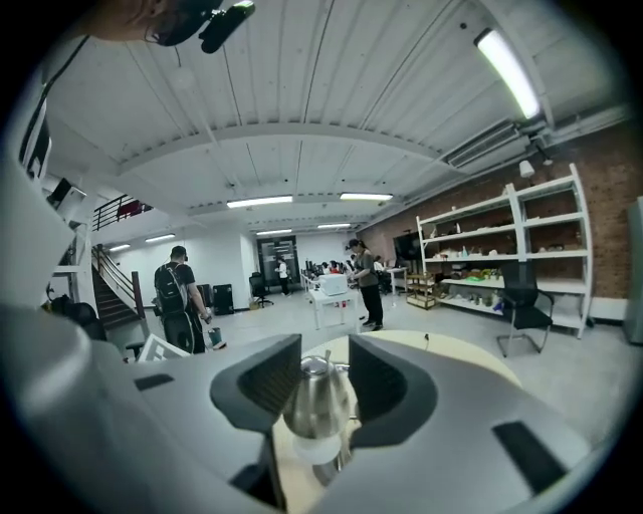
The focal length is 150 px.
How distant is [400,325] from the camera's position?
2.26 metres

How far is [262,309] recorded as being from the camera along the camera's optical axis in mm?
4052

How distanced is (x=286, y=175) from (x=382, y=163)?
168.6 centimetres

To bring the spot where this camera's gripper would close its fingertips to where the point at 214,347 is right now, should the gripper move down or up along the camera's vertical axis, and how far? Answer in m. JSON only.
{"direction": "down", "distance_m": 1.317}

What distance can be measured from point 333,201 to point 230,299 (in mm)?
3838

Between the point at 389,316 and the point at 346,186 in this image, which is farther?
the point at 346,186

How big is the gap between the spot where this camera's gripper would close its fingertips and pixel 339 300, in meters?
1.92

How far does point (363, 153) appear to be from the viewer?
200.1cm

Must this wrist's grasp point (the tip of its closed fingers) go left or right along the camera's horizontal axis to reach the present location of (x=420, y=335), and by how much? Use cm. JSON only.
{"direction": "right", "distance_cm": 57.2}

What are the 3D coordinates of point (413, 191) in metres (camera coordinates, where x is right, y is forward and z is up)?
(2.308, 3.355, 1.773)

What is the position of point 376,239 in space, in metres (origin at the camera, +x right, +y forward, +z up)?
(1.966, 5.424, 0.774)

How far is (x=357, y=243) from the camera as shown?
7.431ft

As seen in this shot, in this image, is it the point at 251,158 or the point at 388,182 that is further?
the point at 388,182

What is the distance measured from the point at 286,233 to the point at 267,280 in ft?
5.69

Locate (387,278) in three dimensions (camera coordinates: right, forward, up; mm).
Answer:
(1944, 4385, -560)

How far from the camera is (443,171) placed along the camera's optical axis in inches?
90.36

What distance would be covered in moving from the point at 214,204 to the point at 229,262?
5.785ft

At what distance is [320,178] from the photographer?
2671 millimetres

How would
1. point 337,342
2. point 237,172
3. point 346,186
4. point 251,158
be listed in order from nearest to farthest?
point 337,342 → point 251,158 → point 237,172 → point 346,186

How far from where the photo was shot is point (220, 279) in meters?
3.92

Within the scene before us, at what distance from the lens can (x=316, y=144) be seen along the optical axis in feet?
5.76

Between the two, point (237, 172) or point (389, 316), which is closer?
point (237, 172)

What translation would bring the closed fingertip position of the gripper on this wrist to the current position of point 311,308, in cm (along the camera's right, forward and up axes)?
(-28.8, 369.8, -120.4)

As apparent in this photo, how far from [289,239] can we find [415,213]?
3.92 metres

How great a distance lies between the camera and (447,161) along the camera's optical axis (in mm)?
1852

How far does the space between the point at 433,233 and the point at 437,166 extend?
4.594ft

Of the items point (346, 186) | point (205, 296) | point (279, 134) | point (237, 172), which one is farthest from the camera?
point (205, 296)
